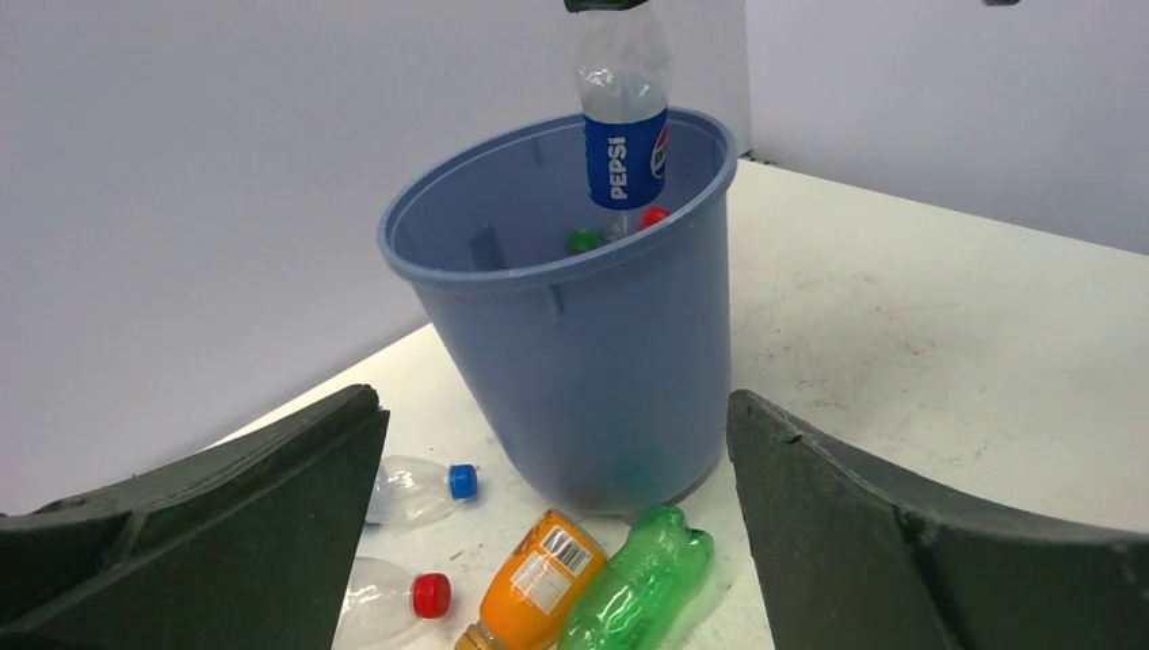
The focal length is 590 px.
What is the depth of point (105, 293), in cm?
58.6
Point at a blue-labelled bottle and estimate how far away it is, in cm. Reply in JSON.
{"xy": [623, 60], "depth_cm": 34.9}
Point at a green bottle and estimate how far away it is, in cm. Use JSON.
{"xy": [656, 572], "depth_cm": 39.6}
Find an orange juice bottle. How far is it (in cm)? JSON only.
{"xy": [556, 561], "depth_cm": 40.8}
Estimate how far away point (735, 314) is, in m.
0.666
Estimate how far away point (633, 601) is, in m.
0.388
